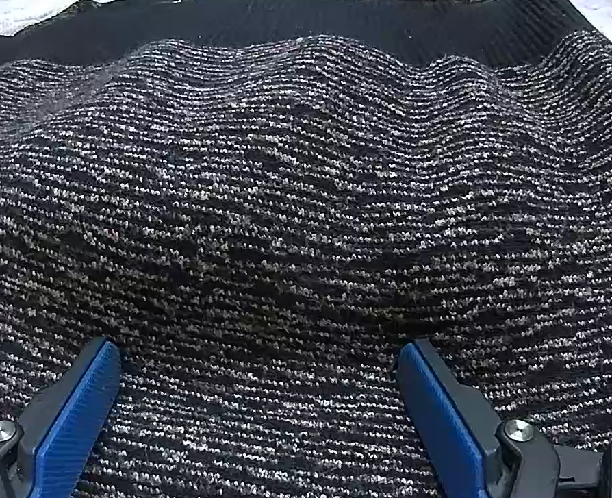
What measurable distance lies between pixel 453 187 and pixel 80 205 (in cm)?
10.6

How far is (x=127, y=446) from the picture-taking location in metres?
0.088

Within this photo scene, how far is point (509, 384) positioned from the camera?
0.332 feet

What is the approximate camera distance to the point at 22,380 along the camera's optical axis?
94 mm

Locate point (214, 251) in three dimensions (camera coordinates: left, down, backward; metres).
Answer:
(0.023, 0.001, -0.103)

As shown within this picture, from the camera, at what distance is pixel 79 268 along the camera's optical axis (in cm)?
10.0

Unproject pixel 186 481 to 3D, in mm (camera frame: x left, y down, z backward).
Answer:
(26, 54, -83)

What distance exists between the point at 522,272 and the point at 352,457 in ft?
0.215

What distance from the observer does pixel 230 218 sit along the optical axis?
10.5cm

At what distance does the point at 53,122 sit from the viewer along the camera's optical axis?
0.375ft

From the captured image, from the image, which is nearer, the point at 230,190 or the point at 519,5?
the point at 230,190

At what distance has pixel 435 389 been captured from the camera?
0.090 metres

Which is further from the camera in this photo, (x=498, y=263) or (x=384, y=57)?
(x=384, y=57)

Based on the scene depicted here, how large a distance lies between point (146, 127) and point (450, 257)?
95mm

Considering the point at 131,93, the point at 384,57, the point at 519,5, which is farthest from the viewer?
the point at 519,5

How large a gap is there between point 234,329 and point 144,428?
35mm

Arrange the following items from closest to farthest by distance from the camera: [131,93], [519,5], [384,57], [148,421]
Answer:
[148,421] → [131,93] → [384,57] → [519,5]

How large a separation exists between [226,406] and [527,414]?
80mm

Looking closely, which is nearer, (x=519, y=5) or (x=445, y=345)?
(x=445, y=345)

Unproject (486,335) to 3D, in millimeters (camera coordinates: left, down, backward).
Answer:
(-49, 24, -106)

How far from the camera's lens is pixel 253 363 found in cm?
11.1

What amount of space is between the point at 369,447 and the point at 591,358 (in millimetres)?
66

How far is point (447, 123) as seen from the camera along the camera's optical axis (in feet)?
0.445
